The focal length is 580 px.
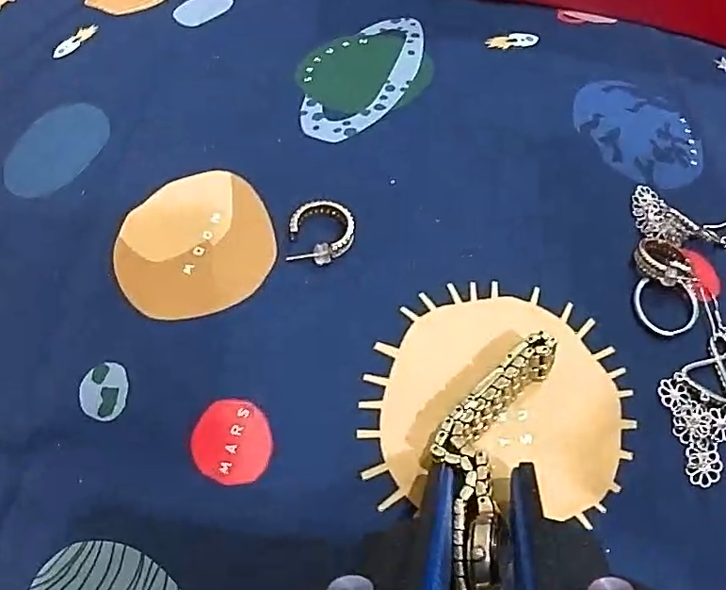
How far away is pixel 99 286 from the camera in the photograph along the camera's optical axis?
0.148 meters

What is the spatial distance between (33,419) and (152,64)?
0.433ft

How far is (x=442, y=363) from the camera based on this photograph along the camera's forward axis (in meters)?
0.140

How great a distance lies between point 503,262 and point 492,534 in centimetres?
7.4

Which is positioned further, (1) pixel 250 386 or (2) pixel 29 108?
(2) pixel 29 108

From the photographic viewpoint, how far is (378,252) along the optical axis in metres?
0.156

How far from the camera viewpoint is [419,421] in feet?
0.434

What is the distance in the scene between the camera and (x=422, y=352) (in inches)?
5.56

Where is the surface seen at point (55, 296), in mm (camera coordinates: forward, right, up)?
(147, -87, 1)

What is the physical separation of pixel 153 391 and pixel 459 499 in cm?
7.7

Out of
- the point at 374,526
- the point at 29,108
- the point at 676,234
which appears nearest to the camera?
the point at 374,526

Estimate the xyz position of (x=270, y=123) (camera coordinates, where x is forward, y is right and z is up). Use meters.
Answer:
(0.179, -0.031, 0.054)

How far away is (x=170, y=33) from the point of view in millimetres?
205

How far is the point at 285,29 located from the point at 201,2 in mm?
46

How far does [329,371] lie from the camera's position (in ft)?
0.454

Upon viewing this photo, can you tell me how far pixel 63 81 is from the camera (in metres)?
0.192

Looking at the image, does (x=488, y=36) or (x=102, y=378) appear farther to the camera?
(x=488, y=36)

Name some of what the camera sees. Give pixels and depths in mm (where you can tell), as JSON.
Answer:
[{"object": "small gold hoop earring", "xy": [324, 229]}, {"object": "navy planet-patterned cloth", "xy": [104, 302], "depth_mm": 146}, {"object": "gold metal link watch-style bracelet", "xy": [491, 400]}]
